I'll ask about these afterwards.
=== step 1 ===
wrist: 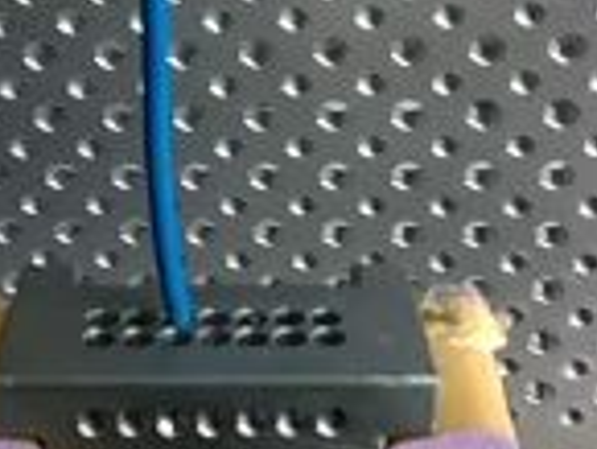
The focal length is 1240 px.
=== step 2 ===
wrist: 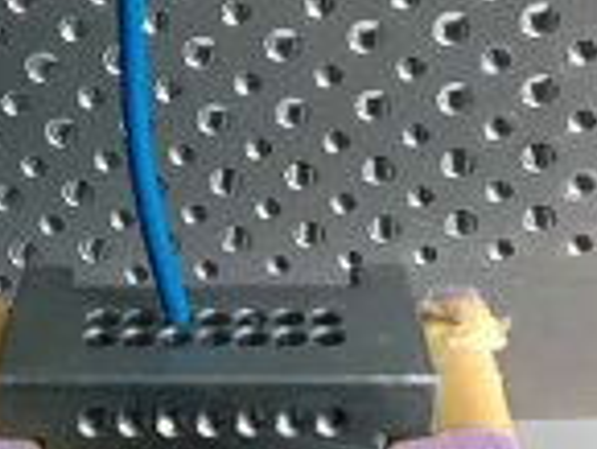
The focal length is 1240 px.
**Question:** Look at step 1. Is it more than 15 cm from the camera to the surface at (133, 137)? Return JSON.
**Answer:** {"answer": true}

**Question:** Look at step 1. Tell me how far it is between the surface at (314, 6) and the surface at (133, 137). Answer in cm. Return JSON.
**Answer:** {"answer_cm": 6.6}

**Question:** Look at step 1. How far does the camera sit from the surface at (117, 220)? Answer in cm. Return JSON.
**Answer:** {"answer_cm": 36.4}

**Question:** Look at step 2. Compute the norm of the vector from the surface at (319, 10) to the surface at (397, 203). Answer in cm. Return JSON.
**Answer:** {"answer_cm": 6.0}

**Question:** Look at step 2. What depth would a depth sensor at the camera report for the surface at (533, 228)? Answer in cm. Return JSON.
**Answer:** {"answer_cm": 33.6}

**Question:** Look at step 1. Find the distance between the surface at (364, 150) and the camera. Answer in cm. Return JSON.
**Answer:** {"answer_cm": 34.9}

